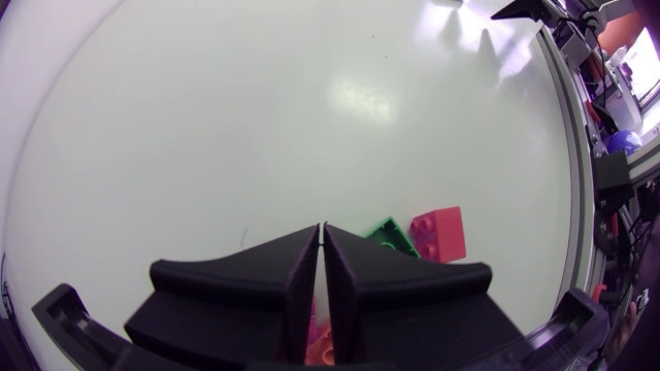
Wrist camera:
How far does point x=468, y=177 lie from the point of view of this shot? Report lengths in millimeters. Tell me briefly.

Estimated at 158 mm.

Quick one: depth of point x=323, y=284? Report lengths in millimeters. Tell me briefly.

Roughly 131 mm.

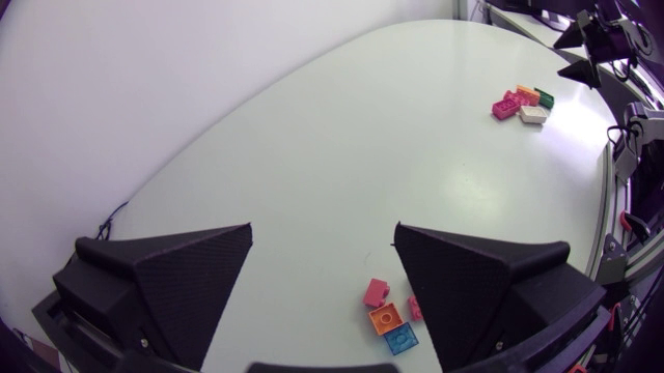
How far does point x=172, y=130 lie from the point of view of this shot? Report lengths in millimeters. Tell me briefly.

Estimated at 566 mm.

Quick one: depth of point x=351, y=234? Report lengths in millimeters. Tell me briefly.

Roughly 322 mm.

